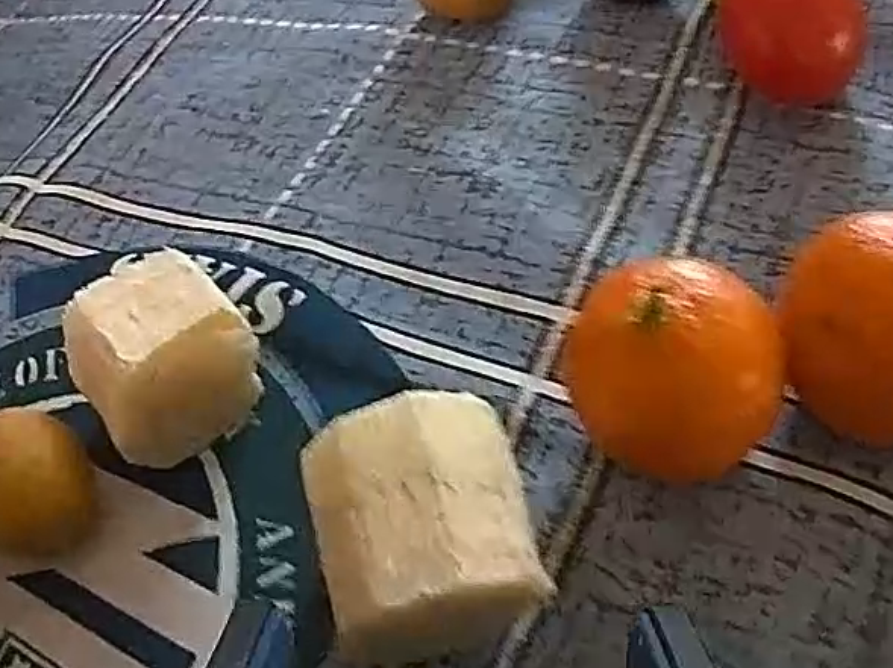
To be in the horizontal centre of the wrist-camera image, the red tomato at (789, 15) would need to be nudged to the left.
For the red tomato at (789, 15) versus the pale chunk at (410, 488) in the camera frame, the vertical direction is up.
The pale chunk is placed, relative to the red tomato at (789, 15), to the left in this shot.
